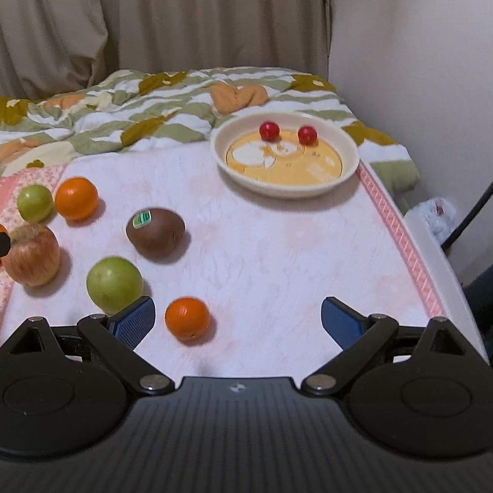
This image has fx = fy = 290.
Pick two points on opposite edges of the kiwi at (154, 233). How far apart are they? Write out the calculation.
Real size ≈ 5.6 cm
Edges: (136, 249), (178, 214)
Size in pixels = √((178 − 136)² + (249 − 214)²) = 55 px
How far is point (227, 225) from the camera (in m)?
0.313
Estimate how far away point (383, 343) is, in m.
0.072
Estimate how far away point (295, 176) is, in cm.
35.7
